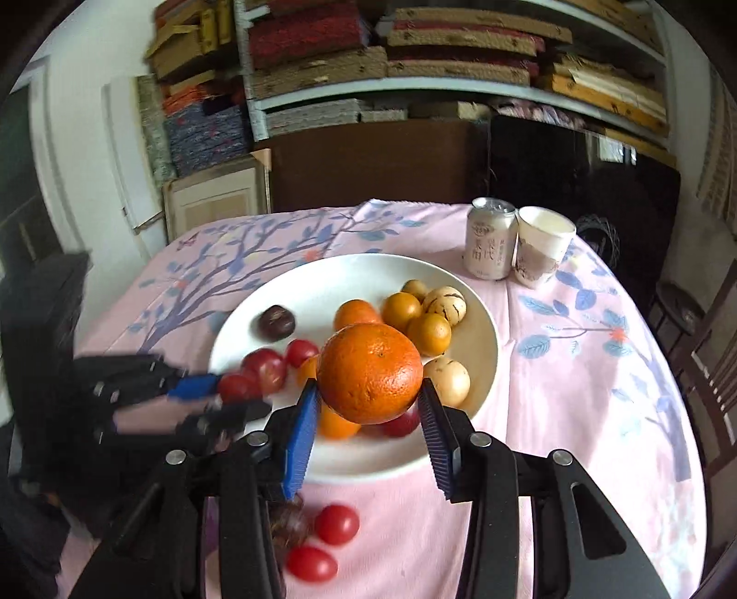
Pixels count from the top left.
Tell me how far it is between the orange at 369,372 and pixel 544,175. Measure in cm.
=> From the orange at 369,372 to pixel 544,175 it is 105.8 cm.
Tell me how far it is between pixel 310,148 and pixel 421,307. Measure in cm.
=> From pixel 310,148 to pixel 421,307 it is 101.4 cm.
Tell me how far it is between pixel 370,359 and pixel 300,422. Measure in cm.
=> From pixel 370,359 to pixel 300,422 it is 3.6 cm.
Tell me how far it is between pixel 216,211 and pixel 463,263. Measure in cm.
=> From pixel 216,211 to pixel 463,263 it is 119.1 cm.
Where along the depth axis is pixel 370,359, counting from the camera (cm)?
=> Measured from the camera, pixel 370,359 is 10.6 cm away.
Range to pixel 216,211 (cm)?
=> In camera coordinates, pixel 216,211 has a depth of 111.0 cm.
